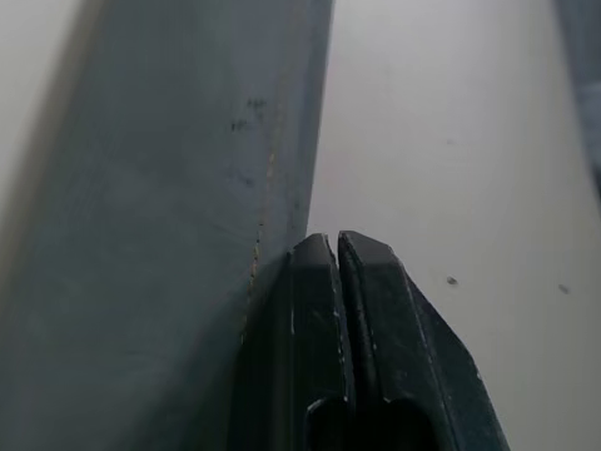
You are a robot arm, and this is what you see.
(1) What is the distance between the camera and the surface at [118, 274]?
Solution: 81mm
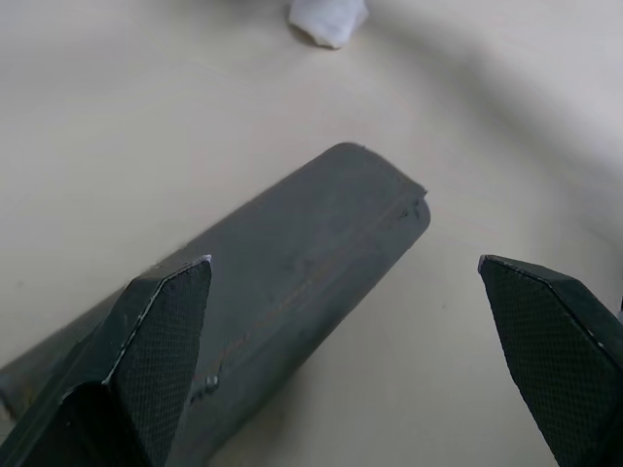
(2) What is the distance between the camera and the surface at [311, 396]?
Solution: 124mm
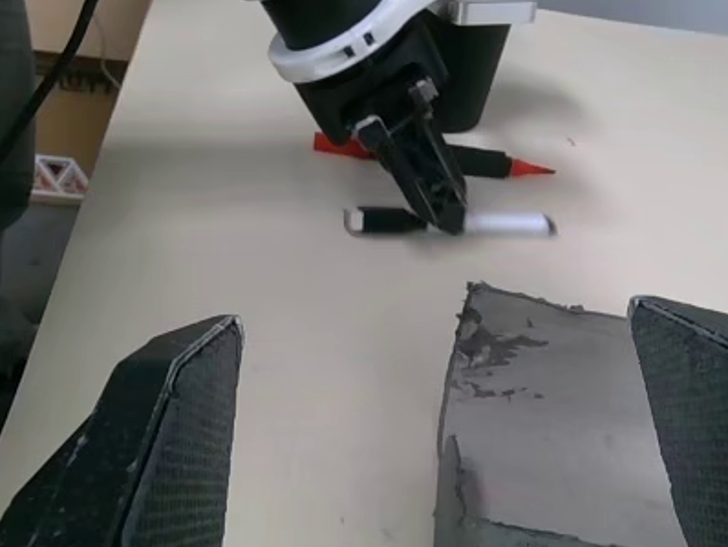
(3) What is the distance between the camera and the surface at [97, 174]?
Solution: 360mm
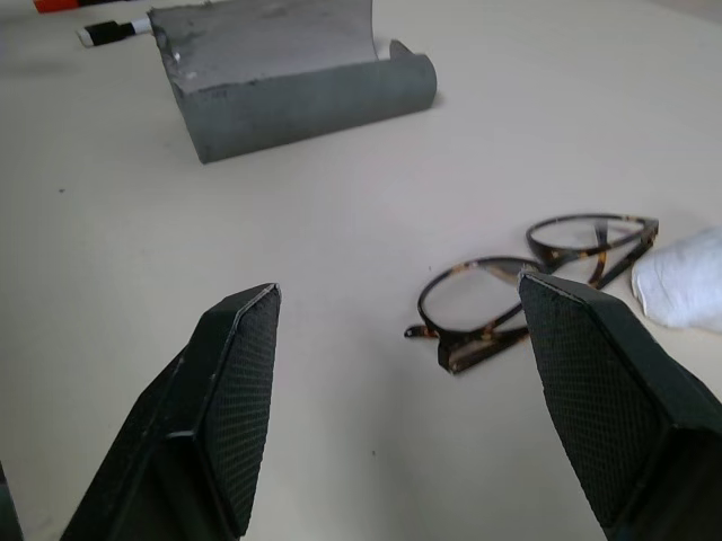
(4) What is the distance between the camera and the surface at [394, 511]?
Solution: 130mm
